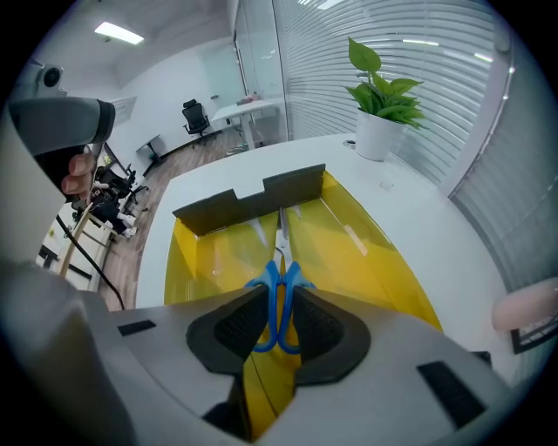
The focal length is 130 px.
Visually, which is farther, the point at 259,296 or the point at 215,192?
the point at 215,192

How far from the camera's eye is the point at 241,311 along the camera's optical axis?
0.212 ft

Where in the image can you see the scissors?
[279,278]

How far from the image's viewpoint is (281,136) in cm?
124.1

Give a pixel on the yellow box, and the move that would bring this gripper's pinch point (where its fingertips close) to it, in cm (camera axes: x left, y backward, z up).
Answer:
(357, 253), offset (-9.2, -2.5, 1.9)

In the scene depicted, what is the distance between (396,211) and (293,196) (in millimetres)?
162

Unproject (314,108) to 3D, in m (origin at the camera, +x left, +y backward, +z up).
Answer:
(-0.175, -0.549, 0.599)

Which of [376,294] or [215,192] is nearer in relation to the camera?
[376,294]

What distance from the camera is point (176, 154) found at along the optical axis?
292.7cm

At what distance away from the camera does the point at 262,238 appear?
0.159m

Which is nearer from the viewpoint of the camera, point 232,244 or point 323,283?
point 323,283

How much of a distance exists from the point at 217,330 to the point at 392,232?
0.682 feet

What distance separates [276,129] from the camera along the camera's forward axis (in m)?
1.271

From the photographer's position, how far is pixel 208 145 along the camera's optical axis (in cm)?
274.7

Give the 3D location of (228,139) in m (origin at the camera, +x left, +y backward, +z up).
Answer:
(1.254, -2.763, 2.017)

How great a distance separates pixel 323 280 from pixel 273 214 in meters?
0.103

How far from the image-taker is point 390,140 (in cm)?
19.6

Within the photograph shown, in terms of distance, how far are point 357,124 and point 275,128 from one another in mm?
1367

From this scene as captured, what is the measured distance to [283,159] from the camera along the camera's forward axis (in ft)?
0.903
